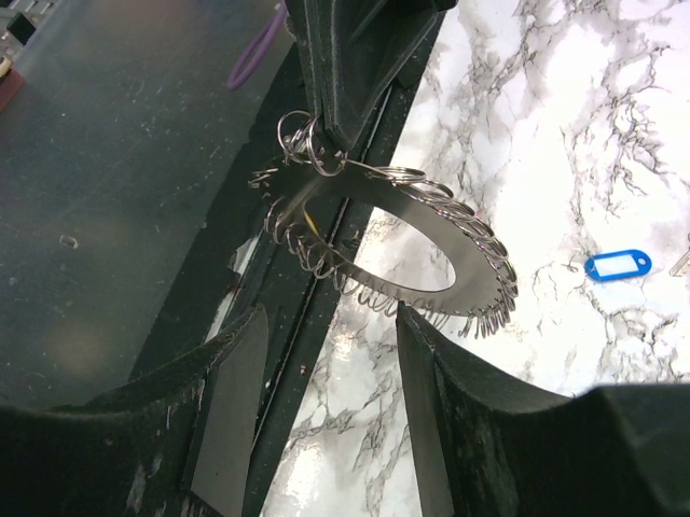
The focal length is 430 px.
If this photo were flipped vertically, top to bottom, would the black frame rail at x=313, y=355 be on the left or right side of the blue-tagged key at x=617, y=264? left
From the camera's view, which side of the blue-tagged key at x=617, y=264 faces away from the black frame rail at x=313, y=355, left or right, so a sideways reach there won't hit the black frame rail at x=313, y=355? right
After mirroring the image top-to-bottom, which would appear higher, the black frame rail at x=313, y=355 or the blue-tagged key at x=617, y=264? the black frame rail
